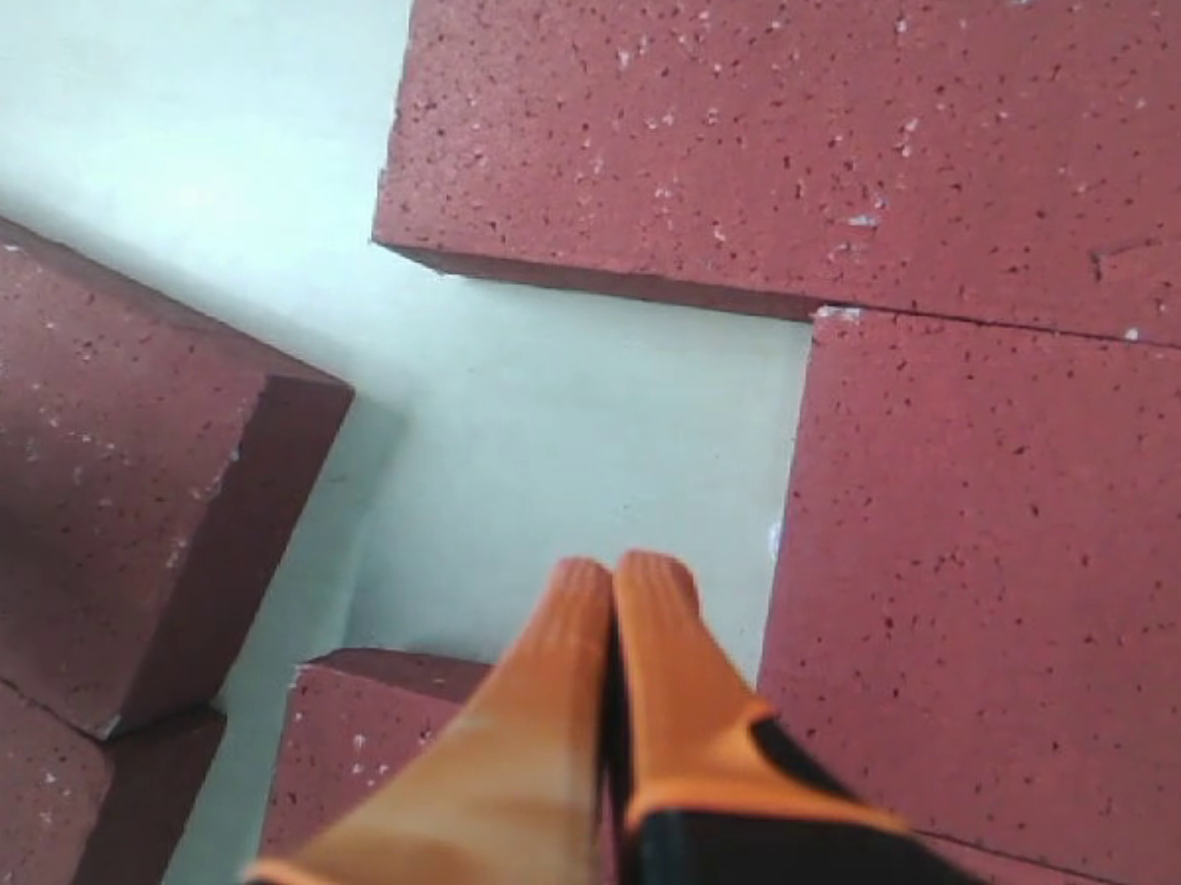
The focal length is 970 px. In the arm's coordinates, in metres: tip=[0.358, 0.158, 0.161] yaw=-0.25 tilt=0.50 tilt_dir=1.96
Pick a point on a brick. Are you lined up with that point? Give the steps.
Brick: at (1008, 633)
Going straight down, the gripper lands at: (768, 519)
Offset right in the image ≈ 0.055 m
Offset up in the image ≈ -0.023 m
Image right, in the arm's axes = (cos(yaw), sin(yaw)) = (cos(-0.25), sin(-0.25)) = (0.969, -0.247)
Image up, in the arm's axes = (-sin(yaw), cos(yaw)) = (0.247, 0.969)
Move = offset right × image right + offset up × image up = 0.055 × (0.969, -0.247) + (-0.023) × (0.247, 0.969) = (0.048, -0.036) m
New position = tip + move = (0.358, 0.158) + (0.048, -0.036) = (0.406, 0.122) m
Distance to move = √(0.048² + (-0.036)²) = 0.060 m
Lined up (within 0.02 m)? 0.060 ≥ 0.02, so no
